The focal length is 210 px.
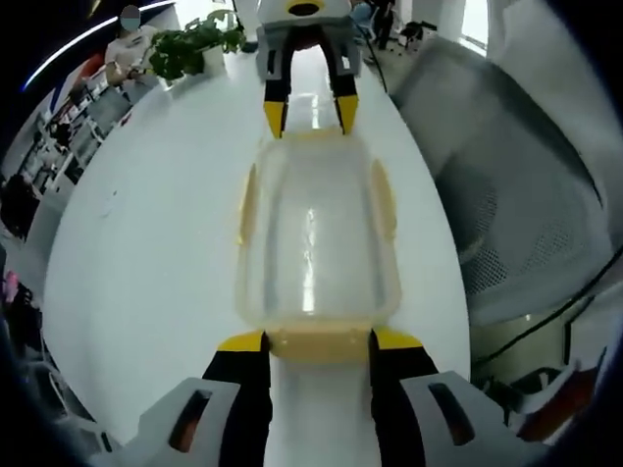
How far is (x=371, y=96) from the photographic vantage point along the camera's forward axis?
1.100 ft

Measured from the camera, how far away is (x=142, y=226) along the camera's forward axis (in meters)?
0.246

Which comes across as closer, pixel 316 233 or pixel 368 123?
pixel 316 233

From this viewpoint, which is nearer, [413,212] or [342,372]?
[342,372]

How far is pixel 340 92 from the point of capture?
167 millimetres

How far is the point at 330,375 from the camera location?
15.2 cm

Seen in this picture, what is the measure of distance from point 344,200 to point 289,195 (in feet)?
0.189

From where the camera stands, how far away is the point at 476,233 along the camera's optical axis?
188 mm

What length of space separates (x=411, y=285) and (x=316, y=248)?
9.9 cm

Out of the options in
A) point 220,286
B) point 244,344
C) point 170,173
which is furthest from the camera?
point 170,173

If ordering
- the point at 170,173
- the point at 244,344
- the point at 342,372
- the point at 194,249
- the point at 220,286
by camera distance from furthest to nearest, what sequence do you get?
1. the point at 170,173
2. the point at 194,249
3. the point at 220,286
4. the point at 342,372
5. the point at 244,344

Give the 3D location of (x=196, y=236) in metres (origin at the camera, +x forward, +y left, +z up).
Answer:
(0.226, 0.140, -0.004)

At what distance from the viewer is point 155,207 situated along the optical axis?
0.848 ft

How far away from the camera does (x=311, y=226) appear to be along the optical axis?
197mm

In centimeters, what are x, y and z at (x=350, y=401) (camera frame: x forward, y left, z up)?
(13.8, -3.4, -15.0)

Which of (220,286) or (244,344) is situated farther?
(220,286)

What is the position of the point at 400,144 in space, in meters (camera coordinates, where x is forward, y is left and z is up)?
(0.264, -0.129, 0.130)

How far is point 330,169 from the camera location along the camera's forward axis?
0.752 feet

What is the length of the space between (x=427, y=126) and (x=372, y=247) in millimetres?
251

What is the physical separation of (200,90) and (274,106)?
537 millimetres

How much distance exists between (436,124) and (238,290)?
1.178 ft

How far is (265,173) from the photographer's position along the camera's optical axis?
23.7 centimetres

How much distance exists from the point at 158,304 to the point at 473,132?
45.6cm
